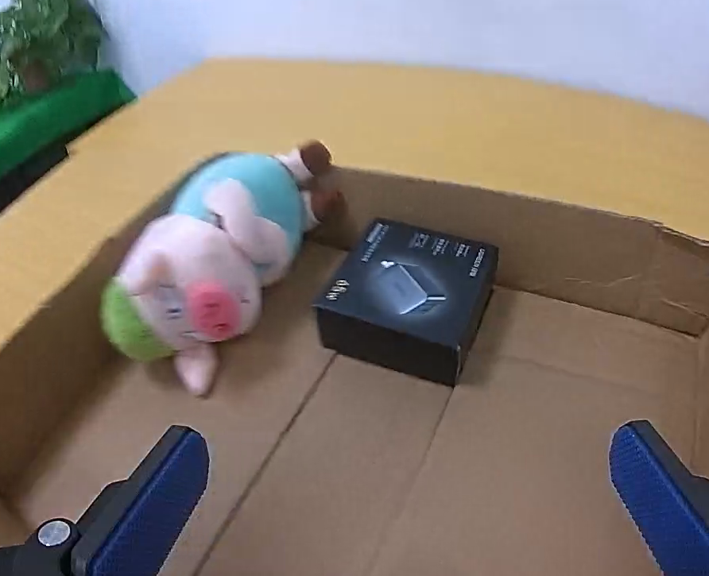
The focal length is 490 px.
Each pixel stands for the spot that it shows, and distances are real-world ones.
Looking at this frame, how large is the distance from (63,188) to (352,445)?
0.57m

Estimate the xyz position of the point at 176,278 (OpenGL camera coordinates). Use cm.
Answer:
(-11.7, 0.6, -30.5)

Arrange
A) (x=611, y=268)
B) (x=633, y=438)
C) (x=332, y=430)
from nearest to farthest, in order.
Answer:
(x=633, y=438) → (x=332, y=430) → (x=611, y=268)

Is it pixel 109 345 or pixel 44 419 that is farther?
pixel 109 345

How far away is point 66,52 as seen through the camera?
0.92m

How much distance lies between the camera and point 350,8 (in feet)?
2.47

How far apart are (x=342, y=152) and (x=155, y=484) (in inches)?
19.94

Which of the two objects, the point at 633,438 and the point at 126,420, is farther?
the point at 126,420

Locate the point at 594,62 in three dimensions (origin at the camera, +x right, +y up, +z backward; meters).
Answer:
(0.365, 0.353, -0.632)

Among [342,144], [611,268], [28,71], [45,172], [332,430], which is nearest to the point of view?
[332,430]

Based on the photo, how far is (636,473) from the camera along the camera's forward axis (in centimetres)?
8.8

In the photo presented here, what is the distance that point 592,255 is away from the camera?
0.33m

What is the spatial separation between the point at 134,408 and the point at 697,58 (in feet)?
2.70

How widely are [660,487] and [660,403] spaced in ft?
0.80

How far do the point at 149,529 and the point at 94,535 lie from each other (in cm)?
1.4

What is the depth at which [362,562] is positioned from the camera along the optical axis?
233mm

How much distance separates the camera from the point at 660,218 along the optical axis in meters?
0.41

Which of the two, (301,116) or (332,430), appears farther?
(301,116)

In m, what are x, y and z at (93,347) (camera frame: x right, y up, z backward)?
(-0.210, -0.047, -0.351)

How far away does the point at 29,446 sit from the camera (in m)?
0.30

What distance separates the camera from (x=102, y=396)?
33.0cm

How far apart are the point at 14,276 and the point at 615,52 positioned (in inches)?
34.27

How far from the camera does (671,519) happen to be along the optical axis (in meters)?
0.07
